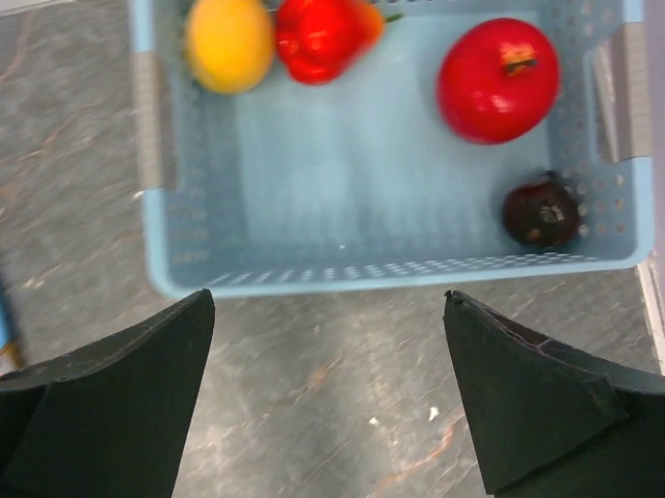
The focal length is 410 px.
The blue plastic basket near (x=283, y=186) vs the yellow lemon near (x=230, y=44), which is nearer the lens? yellow lemon
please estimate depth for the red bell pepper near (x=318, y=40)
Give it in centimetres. 25.7
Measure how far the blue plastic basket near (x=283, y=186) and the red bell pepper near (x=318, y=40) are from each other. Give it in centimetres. 10.6
